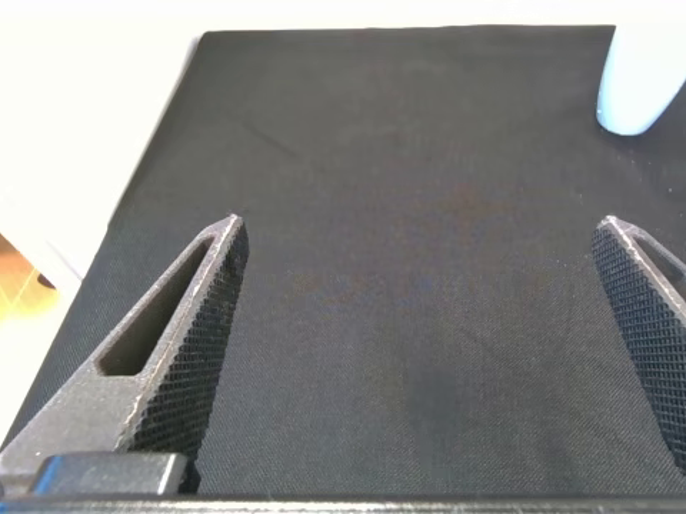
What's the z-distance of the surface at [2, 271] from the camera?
I'd say 1287 mm.
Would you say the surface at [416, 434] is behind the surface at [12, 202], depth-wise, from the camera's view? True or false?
False.
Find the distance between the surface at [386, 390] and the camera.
The camera is 284 mm from the surface at [386, 390].
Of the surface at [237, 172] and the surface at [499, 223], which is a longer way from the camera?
The surface at [237, 172] sits farther back.
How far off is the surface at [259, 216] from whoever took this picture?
Depth: 404 mm.
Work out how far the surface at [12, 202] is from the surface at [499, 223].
My estimate is 368 mm.
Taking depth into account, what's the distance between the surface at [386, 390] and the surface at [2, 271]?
Approximately 1369 mm.
